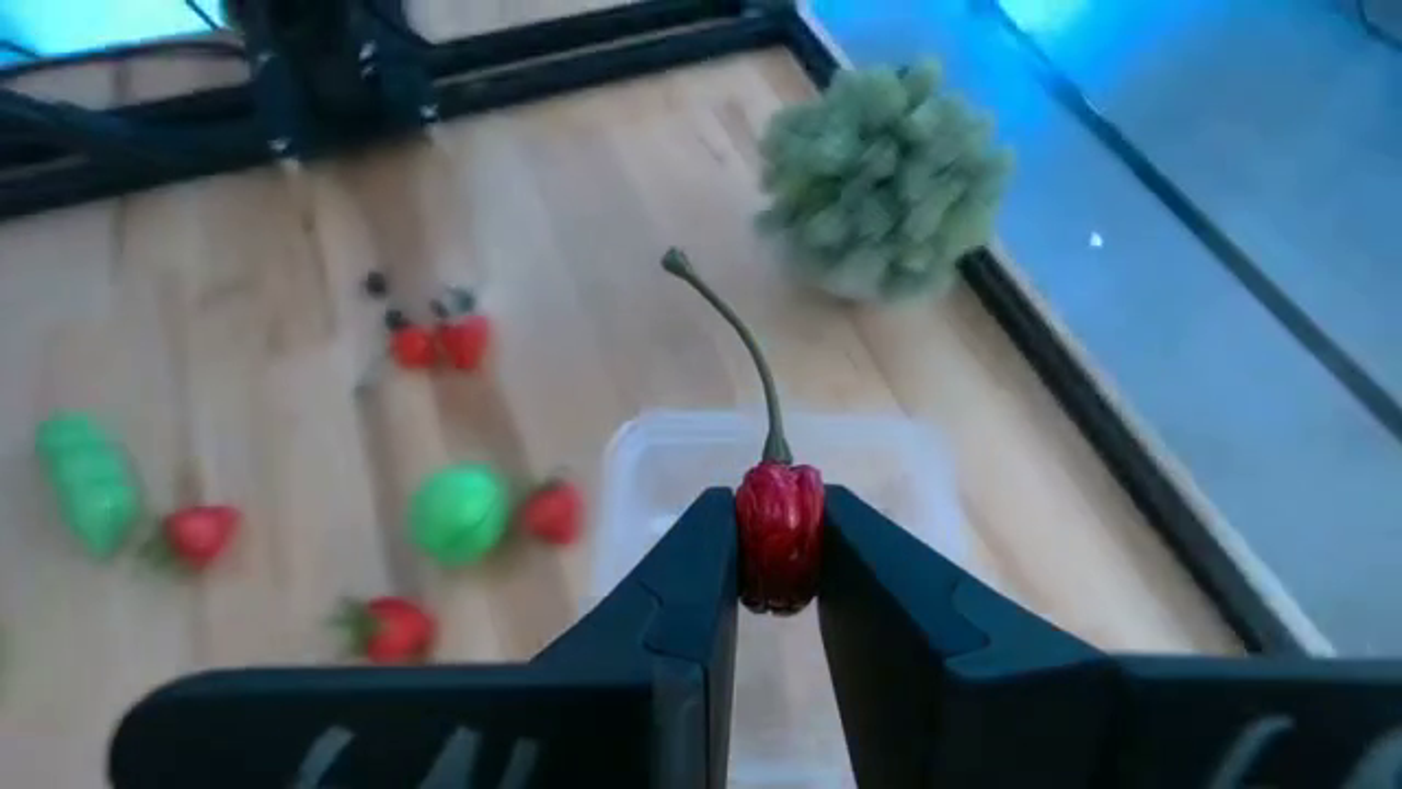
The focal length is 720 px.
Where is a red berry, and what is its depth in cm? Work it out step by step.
Pixel: (553, 511)
Endpoints: (540, 537), (568, 482)
Size in pixels = sqrt((568 - 540)**2 + (537 - 482)**2) = 62 px
True size ~ 3.2 cm
Depth = focal length * true size / size in pixels = 720 * 3.2 / 62 = 37.2 cm
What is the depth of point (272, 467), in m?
0.40
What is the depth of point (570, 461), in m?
0.41
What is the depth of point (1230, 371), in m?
1.60
